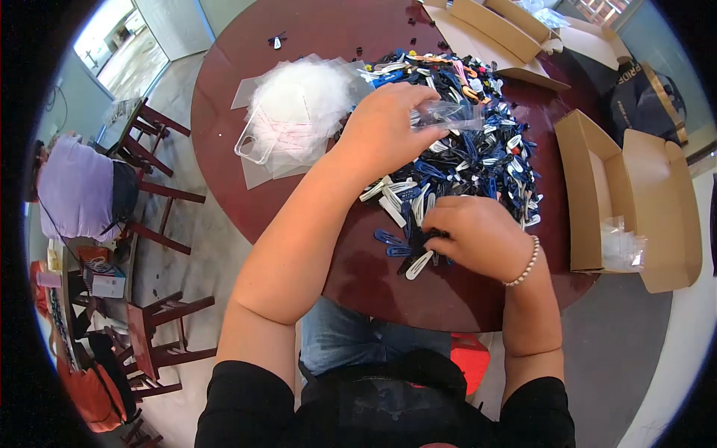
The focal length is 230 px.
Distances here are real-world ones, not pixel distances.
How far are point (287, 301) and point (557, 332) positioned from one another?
0.349 meters

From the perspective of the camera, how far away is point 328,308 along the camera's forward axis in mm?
492

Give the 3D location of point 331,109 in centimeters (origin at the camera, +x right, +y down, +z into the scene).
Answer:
(-6.9, -16.8, 30.2)

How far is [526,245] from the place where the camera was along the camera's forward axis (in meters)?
0.192

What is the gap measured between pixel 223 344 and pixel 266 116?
12.57 inches

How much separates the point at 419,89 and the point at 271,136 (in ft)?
0.720

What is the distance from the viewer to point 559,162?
36.9 centimetres

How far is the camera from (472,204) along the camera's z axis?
216 millimetres

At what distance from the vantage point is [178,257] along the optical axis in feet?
3.183

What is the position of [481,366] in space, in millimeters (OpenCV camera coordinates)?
(477, 656, 835)

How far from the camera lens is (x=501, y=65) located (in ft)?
1.444

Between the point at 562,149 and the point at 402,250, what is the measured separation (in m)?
0.395

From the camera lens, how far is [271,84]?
293 mm

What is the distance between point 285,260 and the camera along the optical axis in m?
0.215

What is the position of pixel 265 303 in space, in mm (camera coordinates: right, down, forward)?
(-121, 84, 215)

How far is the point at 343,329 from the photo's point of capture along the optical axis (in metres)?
0.477
